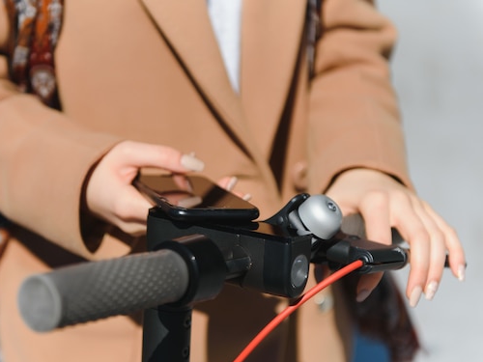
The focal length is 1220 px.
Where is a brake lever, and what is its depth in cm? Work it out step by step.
Location: (360, 252)
Endpoints: (315, 250), (408, 259)
Size in pixels = √((408 − 315)² + (259 − 250)²) = 93 px
Physical size ≈ 7.0 cm
Distance = focal length × physical size ÷ size in pixels = 1220 × 7.0 ÷ 93 = 91.8 cm
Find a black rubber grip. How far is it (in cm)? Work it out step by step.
Location: (102, 290)
Endpoints: (19, 307), (187, 270)
Size in pixels = √((187 − 19)² + (307 − 270)²) = 172 px
Physical size ≈ 10.5 cm
Distance = focal length × physical size ÷ size in pixels = 1220 × 10.5 ÷ 172 = 74.5 cm
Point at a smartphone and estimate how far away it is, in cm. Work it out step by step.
Location: (194, 198)
Endpoints: (133, 182), (258, 214)
Size in pixels = √((258 − 133)² + (214 − 182)²) = 129 px
Physical size ≈ 9.8 cm
Distance = focal length × physical size ÷ size in pixels = 1220 × 9.8 ÷ 129 = 92.7 cm
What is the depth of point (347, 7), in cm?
130.8
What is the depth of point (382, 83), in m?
1.316
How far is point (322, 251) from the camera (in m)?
0.918
